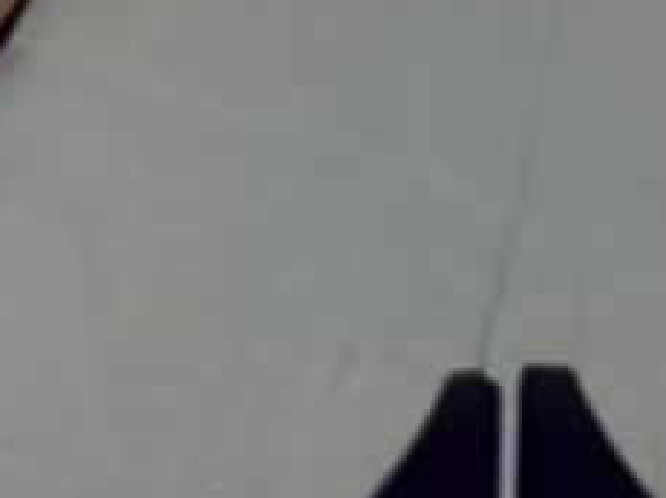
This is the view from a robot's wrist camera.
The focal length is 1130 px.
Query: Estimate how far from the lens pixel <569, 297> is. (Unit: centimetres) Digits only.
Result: 32.5
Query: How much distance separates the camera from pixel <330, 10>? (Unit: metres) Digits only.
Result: 0.396
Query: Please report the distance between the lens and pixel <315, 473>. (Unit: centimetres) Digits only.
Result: 28.3
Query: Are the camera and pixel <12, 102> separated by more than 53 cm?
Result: No
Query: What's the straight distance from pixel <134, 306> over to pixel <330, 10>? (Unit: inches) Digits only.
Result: 5.6
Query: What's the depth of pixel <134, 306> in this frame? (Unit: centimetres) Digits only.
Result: 31.1
